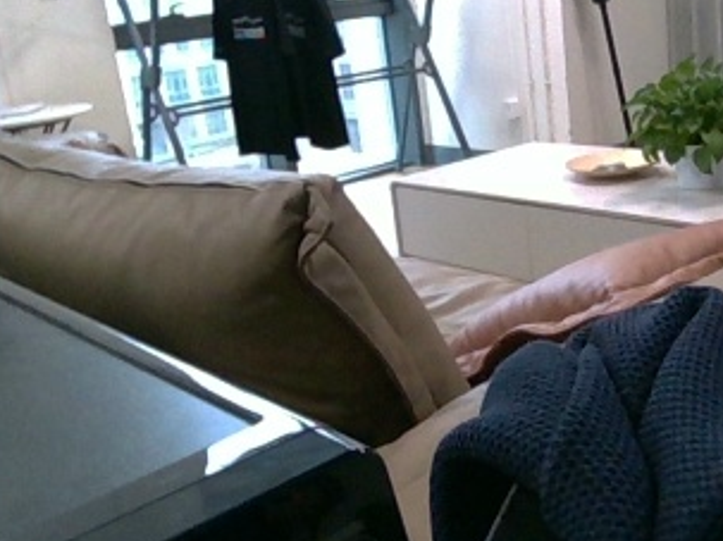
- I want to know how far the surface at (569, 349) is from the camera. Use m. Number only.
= 0.093
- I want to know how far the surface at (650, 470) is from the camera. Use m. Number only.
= 0.078
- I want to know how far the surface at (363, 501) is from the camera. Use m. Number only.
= 0.411
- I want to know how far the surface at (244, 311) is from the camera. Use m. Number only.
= 0.847
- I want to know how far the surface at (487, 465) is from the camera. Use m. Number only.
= 0.084
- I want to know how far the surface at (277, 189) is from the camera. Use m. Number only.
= 0.819
